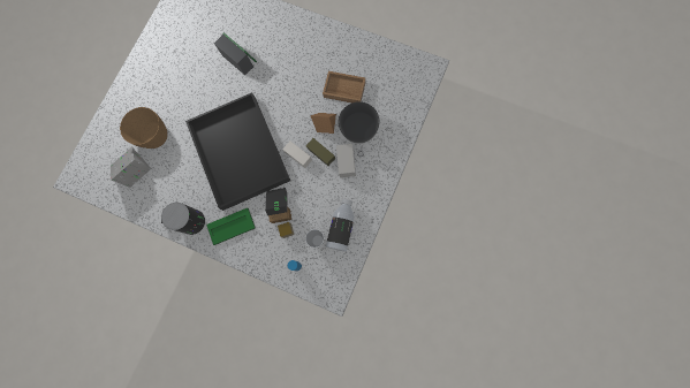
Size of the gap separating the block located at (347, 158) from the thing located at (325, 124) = 5.3 centimetres
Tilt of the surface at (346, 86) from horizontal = 0 degrees
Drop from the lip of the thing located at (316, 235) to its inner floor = 5.6 centimetres
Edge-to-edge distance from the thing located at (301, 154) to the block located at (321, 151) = 1.5 centimetres
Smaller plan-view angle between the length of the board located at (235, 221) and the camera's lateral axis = 22 degrees
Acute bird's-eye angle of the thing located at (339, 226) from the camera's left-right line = 77 degrees
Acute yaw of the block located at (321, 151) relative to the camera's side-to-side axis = 42 degrees
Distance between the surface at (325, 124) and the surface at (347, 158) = 11.2 centimetres
